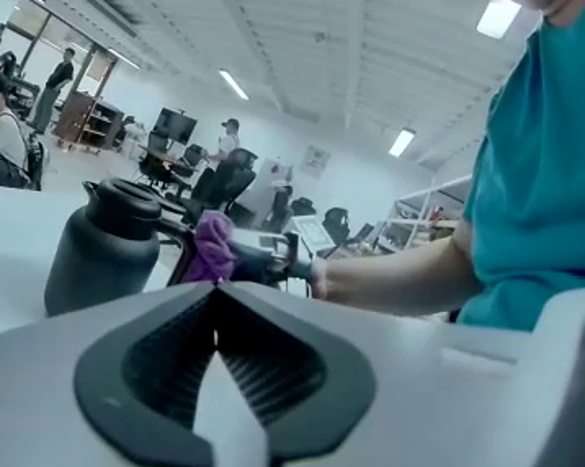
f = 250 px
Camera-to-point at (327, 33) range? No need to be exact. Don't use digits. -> two hundred thirty-five centimetres
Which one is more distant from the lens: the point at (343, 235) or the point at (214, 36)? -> the point at (214, 36)
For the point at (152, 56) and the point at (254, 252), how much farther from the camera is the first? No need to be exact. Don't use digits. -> two hundred seventy-seven centimetres
